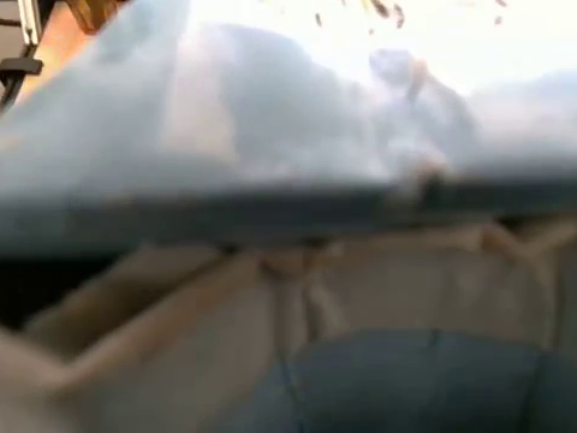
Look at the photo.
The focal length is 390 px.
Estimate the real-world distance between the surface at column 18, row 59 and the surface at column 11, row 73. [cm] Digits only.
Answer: 2.6
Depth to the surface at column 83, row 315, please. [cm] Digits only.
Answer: 5.7
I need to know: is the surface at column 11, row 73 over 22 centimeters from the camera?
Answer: Yes.
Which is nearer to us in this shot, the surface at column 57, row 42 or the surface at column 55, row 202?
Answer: surface at column 55, row 202
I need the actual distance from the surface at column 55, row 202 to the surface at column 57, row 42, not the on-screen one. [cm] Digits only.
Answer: 66.7
